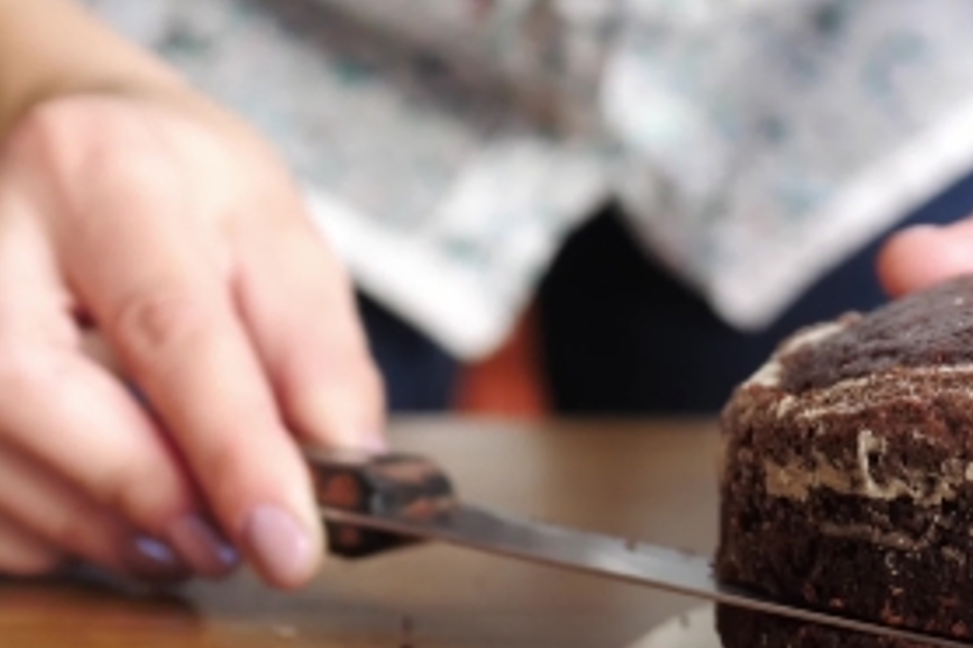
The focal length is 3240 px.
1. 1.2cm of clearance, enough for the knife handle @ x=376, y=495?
no
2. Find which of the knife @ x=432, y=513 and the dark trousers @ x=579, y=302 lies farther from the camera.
the dark trousers
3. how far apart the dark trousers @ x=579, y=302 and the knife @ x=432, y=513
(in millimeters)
~277mm
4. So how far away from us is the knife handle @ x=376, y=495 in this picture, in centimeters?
~59.9cm
